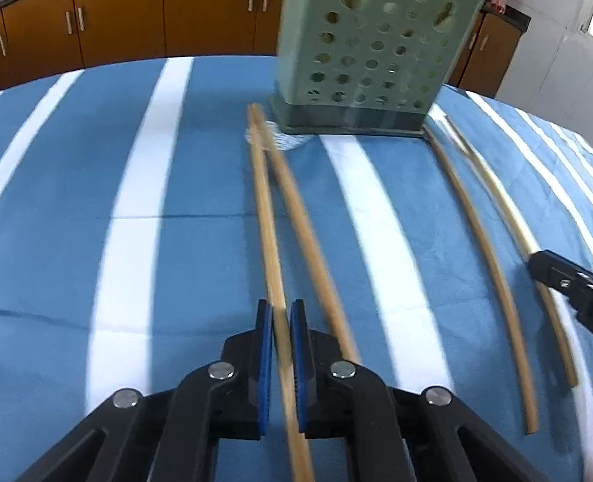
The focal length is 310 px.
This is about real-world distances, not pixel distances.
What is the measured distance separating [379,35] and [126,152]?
0.180m

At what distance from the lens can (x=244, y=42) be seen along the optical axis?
3.582ft

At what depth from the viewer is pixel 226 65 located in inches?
10.64

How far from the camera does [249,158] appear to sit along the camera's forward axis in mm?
188

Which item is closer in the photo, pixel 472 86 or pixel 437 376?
pixel 437 376

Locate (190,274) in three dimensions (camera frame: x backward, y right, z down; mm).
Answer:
(-134, -48, 15)

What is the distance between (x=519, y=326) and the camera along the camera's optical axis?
141mm

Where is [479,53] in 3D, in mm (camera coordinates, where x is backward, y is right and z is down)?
(-1275, 1040, -1035)

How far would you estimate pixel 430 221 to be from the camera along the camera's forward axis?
18.0 centimetres

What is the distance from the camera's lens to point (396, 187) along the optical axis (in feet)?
0.636

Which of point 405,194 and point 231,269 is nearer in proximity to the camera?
point 231,269

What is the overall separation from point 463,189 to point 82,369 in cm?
25.0

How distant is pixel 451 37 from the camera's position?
16.3 cm

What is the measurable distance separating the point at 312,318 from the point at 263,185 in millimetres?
78

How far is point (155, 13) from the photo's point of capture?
87.4 cm

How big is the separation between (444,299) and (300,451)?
0.339 feet

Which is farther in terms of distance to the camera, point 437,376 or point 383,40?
point 383,40

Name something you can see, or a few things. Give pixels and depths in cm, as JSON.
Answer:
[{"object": "green perforated utensil holder", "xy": [375, 52], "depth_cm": 17.1}, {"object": "wooden chopstick", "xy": [269, 229], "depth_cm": 15.3}]
